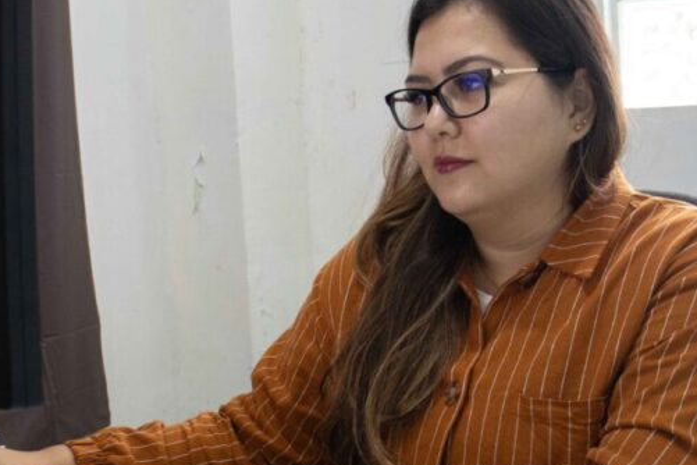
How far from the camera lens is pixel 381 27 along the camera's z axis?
2.69 meters

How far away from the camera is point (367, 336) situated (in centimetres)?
142

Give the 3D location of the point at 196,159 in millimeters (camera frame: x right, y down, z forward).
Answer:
(-369, -176, 2685)

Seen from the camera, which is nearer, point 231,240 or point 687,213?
point 687,213

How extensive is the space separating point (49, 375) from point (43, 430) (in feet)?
0.38

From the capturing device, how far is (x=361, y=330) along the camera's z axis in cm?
144

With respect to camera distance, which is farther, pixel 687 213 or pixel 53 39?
pixel 53 39

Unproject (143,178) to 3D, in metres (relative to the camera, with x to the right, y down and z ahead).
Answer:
(-0.49, -0.13, 2.66)

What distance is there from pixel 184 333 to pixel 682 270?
172 cm

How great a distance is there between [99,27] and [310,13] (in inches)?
21.4

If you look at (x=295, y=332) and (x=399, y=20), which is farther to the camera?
(x=399, y=20)

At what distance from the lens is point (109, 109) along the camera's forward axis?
8.45 ft

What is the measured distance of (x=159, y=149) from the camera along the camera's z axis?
2.71 meters

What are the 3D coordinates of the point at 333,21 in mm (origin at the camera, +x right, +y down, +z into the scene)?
(-38, -523, 2769)

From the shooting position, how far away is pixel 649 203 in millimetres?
1359

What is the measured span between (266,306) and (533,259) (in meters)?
1.40

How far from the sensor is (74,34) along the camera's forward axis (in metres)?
2.49

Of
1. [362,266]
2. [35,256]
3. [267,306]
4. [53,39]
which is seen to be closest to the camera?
[35,256]

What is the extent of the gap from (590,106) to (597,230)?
19 centimetres

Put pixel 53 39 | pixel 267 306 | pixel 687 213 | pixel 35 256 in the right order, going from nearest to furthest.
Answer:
pixel 35 256 < pixel 687 213 < pixel 53 39 < pixel 267 306

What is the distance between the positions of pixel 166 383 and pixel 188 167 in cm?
53

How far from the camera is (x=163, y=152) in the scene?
107 inches

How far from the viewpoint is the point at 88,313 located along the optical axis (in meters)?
2.35
